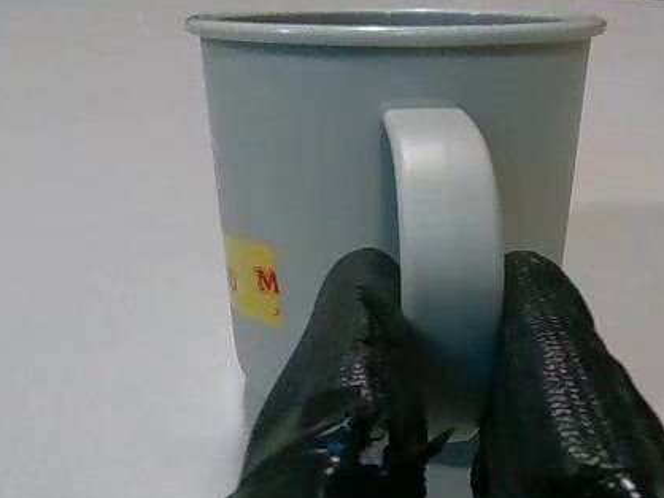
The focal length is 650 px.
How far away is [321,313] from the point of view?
0.248 feet

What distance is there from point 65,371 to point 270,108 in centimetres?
9.4

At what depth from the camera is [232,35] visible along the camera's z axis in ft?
0.375

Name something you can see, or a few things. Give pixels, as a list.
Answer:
- smooth matt grey enamel-looking mug (391, 224)

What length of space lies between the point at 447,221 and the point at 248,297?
3.01 inches

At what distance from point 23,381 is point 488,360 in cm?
13.0

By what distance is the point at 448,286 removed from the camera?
2.99 inches

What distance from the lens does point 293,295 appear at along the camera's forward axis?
131 millimetres

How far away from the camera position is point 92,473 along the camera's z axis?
0.140 meters

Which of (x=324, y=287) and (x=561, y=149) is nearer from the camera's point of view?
(x=324, y=287)

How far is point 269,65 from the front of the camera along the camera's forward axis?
0.368 feet

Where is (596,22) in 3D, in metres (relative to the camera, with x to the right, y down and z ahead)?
(0.047, -0.041, 0.111)

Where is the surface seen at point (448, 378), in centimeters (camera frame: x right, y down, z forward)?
(1.4, 1.6, 7.9)

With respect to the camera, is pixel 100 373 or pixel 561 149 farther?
pixel 100 373

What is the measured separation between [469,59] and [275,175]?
4.1 centimetres

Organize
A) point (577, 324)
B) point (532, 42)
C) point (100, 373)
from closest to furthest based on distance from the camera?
point (577, 324)
point (532, 42)
point (100, 373)

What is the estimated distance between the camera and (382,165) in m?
0.108

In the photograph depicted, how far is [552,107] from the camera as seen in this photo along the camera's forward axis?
114mm
